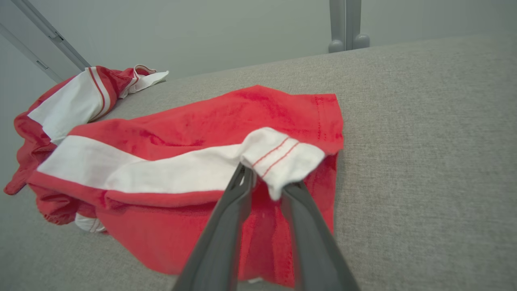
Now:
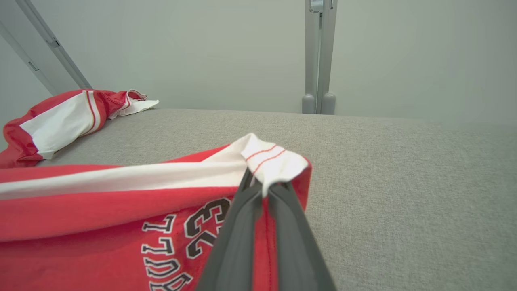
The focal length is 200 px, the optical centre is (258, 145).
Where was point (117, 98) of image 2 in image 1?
[125, 75]
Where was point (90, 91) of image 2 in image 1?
[93, 67]
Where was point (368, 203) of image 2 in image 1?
[475, 132]
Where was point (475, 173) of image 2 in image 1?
out of view
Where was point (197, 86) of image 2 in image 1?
[208, 55]
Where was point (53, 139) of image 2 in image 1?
[64, 125]
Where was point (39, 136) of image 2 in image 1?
[49, 123]
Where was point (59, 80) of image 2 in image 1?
[70, 76]
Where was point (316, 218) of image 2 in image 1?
[402, 162]
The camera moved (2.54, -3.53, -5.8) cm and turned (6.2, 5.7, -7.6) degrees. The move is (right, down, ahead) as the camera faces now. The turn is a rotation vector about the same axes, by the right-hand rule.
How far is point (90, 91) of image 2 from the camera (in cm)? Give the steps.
In image 1: (93, 67)
Lens distortion: too large to triangulate
Estimated depth: about 39.5 cm
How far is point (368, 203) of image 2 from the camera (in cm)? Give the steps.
In image 1: (475, 132)
Lens distortion: too large to triangulate
Estimated depth: about 21.0 cm
